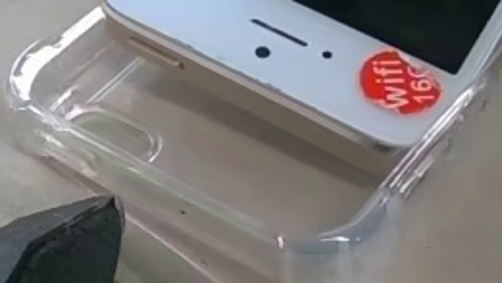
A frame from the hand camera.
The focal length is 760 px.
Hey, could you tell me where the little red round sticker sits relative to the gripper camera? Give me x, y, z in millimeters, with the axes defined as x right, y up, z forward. (11, 15, 108)
